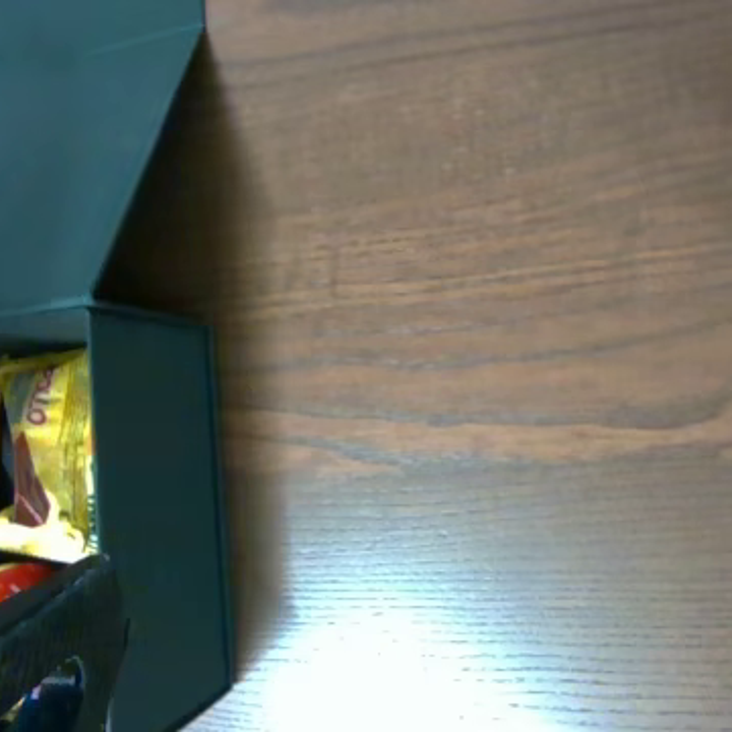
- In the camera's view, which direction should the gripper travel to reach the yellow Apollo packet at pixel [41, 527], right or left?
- left
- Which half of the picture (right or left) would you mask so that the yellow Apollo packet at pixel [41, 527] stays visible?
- right
